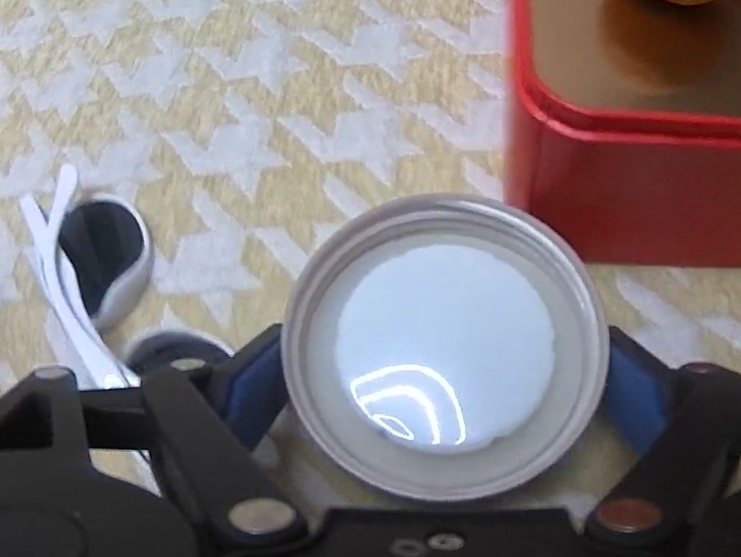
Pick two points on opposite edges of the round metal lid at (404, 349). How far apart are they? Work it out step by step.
Real size ≈ 6.3 cm
Opposite edges: (283, 349), (609, 349)
Apparent size = 609 − 283 = 326 px
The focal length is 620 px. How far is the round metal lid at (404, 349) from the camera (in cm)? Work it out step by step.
Distance = focal length × real size / apparent size = 620 × 6.3 / 326 = 12.0 cm
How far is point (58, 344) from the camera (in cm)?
16.8
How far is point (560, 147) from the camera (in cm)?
13.7
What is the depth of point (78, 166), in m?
0.205
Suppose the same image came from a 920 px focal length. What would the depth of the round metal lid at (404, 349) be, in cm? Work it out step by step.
Distance = focal length × real size / apparent size = 920 × 6.3 / 326 = 17.8 cm
